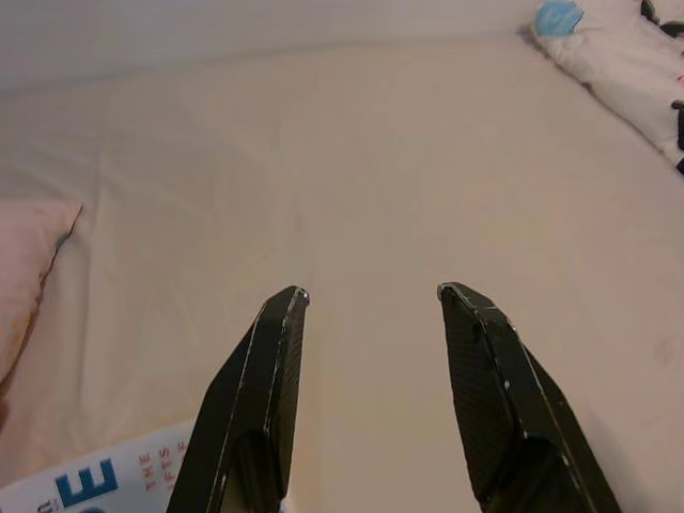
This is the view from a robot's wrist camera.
**Question:** Straight-line distance, the surface at (171, 420) to the surface at (227, 298)? In cm, please. Round it.
**Answer:** 14cm

**Question:** What's the camera-distance offset of the surface at (171, 420) beyond the surface at (490, 340)? In cm, please. Round it.
**Answer:** 34cm

**Question:** Given the surface at (113, 350) and the surface at (453, 215), return the one closer to the camera.
**Answer:** the surface at (113, 350)

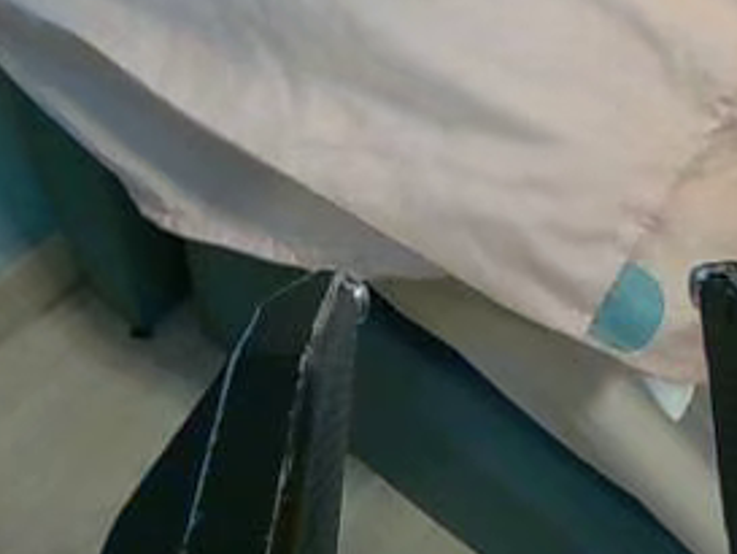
**Question:** Straight-line distance, the surface at (379, 255) to the surface at (611, 128)? In cm, please. Round it.
**Answer:** 10cm

**Question:** Given the surface at (238, 431) and the surface at (616, 495), return the one closer to the camera.
**Answer:** the surface at (238, 431)

